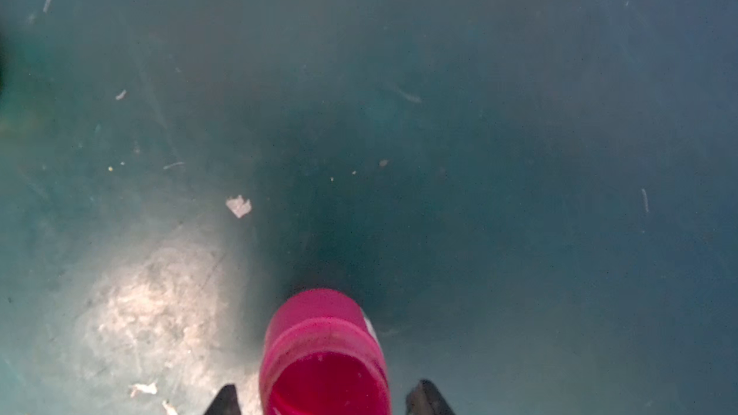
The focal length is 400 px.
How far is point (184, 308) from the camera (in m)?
0.12
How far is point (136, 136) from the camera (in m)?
0.11
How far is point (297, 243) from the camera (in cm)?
11.9
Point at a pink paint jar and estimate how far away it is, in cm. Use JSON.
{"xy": [327, 332], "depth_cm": 9.4}
